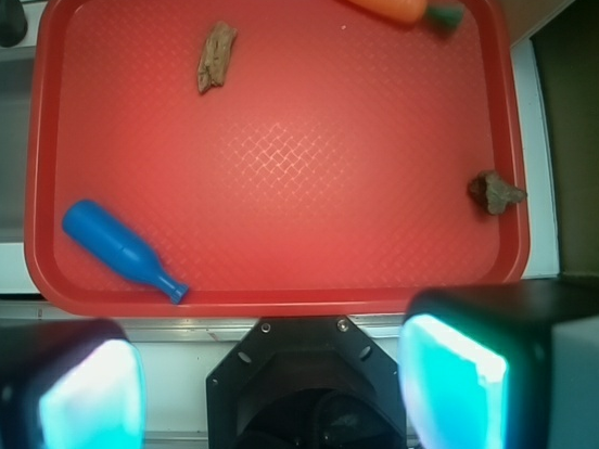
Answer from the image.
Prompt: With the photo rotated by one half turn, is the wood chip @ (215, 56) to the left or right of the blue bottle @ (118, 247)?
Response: Left.

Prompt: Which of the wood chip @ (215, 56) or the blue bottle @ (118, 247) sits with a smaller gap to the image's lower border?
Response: The blue bottle.

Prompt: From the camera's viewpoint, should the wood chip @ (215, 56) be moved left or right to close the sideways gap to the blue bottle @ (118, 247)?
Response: Left.

